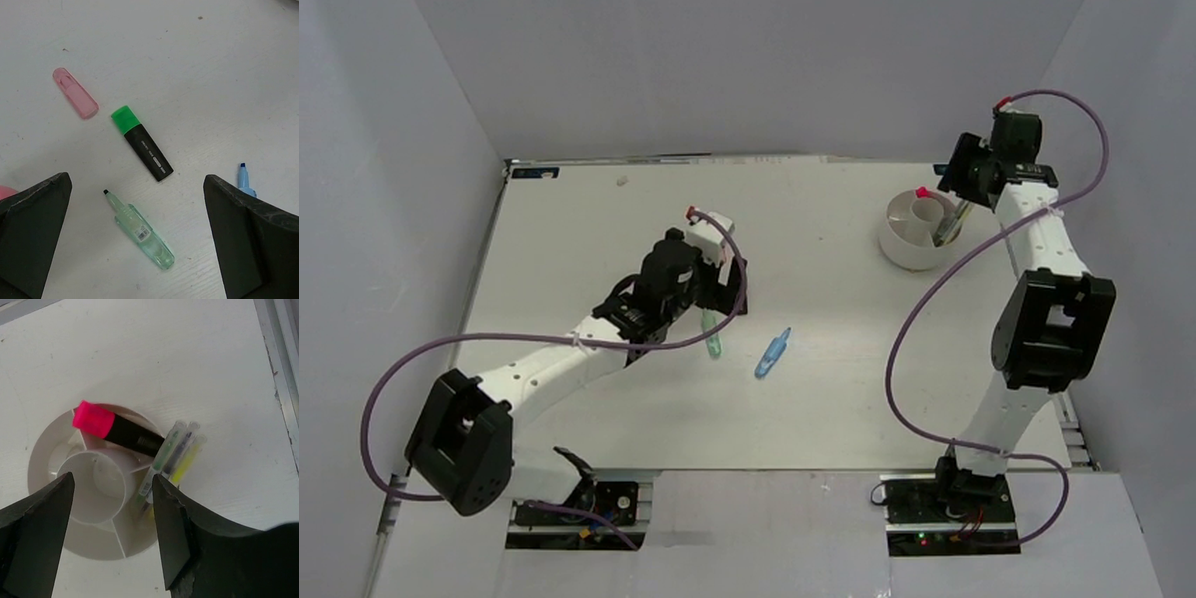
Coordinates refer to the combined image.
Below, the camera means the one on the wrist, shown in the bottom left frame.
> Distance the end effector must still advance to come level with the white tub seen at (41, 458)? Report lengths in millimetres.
69
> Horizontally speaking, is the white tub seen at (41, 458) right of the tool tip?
Nope
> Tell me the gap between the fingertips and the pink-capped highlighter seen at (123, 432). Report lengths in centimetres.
9.3
